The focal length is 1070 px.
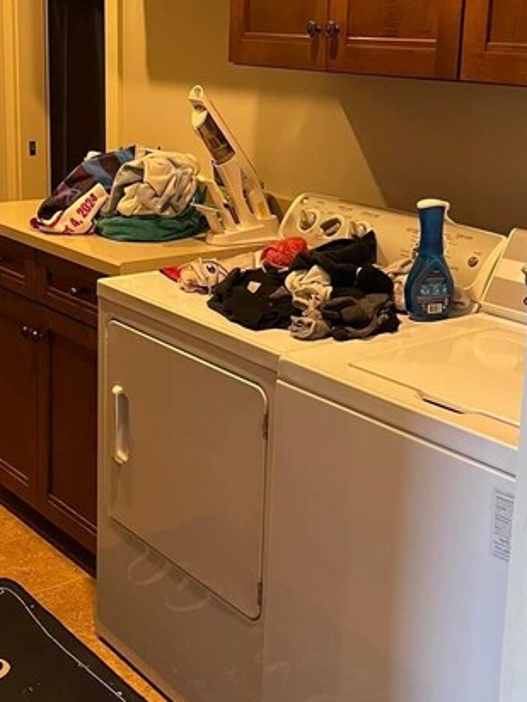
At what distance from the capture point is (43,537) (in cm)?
334

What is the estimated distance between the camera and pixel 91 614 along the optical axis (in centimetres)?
293

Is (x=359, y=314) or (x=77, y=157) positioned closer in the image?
(x=359, y=314)

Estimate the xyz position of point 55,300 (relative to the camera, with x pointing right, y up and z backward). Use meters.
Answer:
(-0.58, 0.14, -2.95)

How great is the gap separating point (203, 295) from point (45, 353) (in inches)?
32.3

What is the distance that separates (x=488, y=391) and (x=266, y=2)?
1.19m

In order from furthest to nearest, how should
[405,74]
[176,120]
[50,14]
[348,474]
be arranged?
[50,14], [176,120], [405,74], [348,474]

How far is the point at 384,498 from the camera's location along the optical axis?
1.82 metres

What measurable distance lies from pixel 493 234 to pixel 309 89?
834mm

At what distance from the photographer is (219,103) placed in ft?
10.8

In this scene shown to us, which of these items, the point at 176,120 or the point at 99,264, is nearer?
the point at 99,264

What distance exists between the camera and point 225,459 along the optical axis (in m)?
2.21

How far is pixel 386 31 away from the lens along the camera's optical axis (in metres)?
2.23

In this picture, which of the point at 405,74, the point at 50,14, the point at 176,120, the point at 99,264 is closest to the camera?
the point at 405,74

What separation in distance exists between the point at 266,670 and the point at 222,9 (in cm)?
197

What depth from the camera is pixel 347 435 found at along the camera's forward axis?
6.14 ft

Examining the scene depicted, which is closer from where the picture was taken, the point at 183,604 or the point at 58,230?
the point at 183,604

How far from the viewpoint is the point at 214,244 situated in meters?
2.89

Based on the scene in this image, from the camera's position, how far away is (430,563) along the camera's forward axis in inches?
69.1

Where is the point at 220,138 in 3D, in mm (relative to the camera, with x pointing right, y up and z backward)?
(-115, 572, -2855)

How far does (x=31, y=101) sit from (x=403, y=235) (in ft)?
7.93

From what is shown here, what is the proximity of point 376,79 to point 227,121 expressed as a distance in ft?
2.14

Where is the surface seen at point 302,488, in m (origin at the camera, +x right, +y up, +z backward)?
(0.07, -0.25, -1.99)
